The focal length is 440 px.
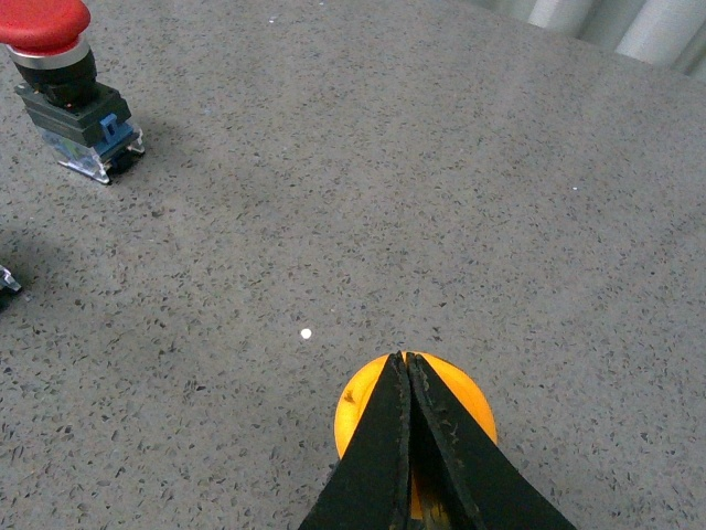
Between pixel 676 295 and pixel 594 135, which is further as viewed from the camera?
pixel 594 135

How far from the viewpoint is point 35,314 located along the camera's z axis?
0.601 feet

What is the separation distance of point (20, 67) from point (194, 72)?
0.407ft

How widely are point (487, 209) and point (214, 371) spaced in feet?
0.541

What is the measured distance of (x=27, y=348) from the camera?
0.574ft

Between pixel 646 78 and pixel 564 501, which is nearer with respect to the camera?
pixel 564 501

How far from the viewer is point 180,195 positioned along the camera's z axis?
0.741 ft

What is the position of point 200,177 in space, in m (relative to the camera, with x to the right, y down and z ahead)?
(-0.082, -0.050, 0.234)

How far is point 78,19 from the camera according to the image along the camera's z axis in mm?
171

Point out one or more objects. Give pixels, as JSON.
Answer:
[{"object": "yellow cap", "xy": [357, 409]}]

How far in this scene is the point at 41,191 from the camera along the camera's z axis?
0.712 feet

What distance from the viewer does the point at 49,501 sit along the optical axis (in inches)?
5.86

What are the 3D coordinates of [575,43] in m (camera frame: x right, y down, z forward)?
(0.182, -0.186, 0.357)

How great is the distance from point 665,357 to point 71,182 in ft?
1.001

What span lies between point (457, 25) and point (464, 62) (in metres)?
0.051

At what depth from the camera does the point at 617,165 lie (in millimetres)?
279

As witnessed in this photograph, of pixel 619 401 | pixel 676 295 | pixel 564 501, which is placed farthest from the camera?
pixel 676 295

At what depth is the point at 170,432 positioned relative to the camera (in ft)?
0.542
